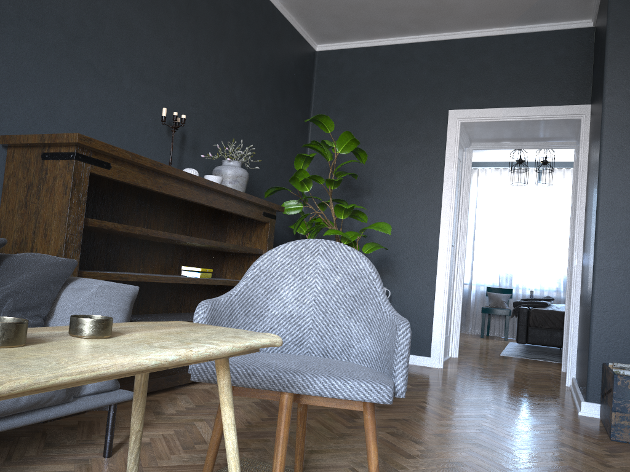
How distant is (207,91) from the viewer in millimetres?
3798

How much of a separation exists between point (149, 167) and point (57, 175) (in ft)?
1.47

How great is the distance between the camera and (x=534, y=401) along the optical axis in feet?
11.7

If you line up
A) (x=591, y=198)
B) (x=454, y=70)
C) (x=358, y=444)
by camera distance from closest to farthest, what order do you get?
1. (x=358, y=444)
2. (x=591, y=198)
3. (x=454, y=70)

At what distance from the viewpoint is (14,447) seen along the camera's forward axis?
1875 millimetres

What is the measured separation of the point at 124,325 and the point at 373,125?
4414mm

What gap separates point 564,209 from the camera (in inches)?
339

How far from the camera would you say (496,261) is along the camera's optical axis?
29.3 feet

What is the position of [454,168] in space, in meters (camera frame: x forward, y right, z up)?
(4.81, 1.24, 0.68)

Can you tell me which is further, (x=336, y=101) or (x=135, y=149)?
(x=336, y=101)

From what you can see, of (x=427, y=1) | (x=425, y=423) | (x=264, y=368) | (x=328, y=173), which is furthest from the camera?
(x=328, y=173)

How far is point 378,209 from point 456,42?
65.7 inches

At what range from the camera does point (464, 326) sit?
911 cm

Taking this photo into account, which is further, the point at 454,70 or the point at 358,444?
the point at 454,70

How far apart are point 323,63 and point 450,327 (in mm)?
2922

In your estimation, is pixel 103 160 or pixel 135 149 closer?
pixel 103 160

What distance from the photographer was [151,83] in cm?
326

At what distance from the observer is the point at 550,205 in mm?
8736

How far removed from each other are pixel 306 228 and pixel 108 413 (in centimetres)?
271

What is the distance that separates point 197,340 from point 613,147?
3.25m

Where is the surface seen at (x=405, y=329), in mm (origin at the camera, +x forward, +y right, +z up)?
(1555, 257, -243)

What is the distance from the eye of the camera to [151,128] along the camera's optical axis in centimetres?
328

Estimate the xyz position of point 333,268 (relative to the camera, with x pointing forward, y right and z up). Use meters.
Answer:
(1.89, 0.06, -0.08)
